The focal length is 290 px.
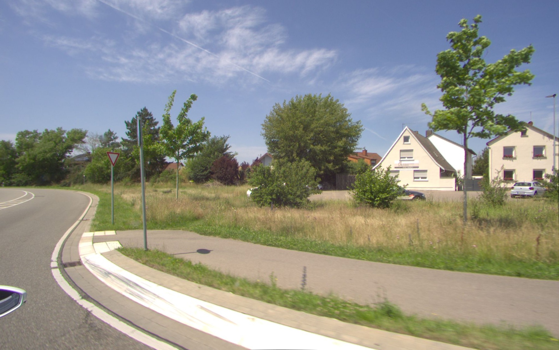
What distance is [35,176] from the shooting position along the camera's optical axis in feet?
191

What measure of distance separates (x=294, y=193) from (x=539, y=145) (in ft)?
119

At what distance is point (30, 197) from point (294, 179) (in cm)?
2599

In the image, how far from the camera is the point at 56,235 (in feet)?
28.9

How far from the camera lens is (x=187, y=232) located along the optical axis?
942cm

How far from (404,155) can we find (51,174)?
64.4 meters

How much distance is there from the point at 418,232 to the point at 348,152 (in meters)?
34.0

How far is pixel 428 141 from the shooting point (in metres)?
45.0

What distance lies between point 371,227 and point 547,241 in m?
3.89

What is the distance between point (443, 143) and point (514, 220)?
4348cm

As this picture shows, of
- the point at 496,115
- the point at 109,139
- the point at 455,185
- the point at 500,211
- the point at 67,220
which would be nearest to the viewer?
the point at 496,115

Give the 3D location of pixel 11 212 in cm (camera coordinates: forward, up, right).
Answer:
(1517, -162, -1424)

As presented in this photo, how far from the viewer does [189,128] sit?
1795 cm

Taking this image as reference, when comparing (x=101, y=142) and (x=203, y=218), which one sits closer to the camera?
(x=203, y=218)

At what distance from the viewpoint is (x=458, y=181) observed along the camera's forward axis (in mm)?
40539

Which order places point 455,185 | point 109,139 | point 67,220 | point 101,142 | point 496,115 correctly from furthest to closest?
1. point 109,139
2. point 101,142
3. point 455,185
4. point 67,220
5. point 496,115

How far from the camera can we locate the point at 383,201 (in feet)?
48.1

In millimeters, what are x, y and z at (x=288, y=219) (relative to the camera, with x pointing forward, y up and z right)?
(9435, -1236, 305)

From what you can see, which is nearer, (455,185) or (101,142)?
(455,185)

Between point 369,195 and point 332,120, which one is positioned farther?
point 332,120

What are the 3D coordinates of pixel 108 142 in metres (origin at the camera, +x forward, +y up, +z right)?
(62.18, 7.81, -37.20)

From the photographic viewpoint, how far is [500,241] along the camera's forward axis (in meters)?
6.21

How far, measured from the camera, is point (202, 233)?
9.25 metres
